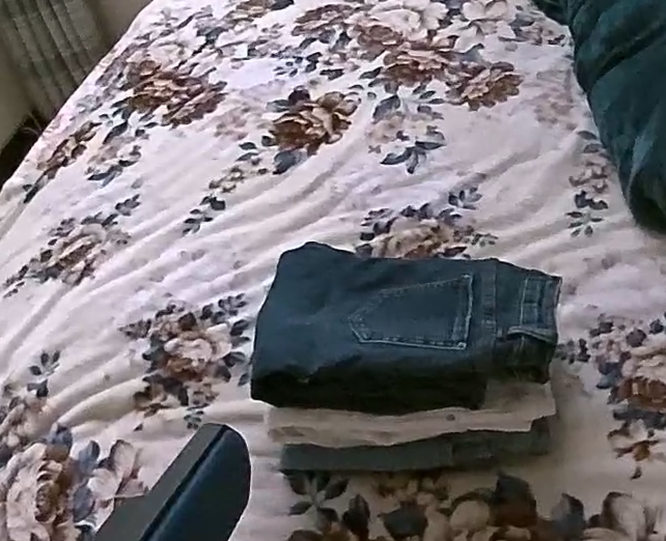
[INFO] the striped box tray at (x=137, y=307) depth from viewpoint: Not visible.
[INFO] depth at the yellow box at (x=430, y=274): Not in view.
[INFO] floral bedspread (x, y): (x=324, y=124)
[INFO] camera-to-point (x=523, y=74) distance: 1.128 m.
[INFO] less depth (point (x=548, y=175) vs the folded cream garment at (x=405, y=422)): The folded cream garment at (x=405, y=422).
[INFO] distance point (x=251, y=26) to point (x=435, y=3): 0.448 m.
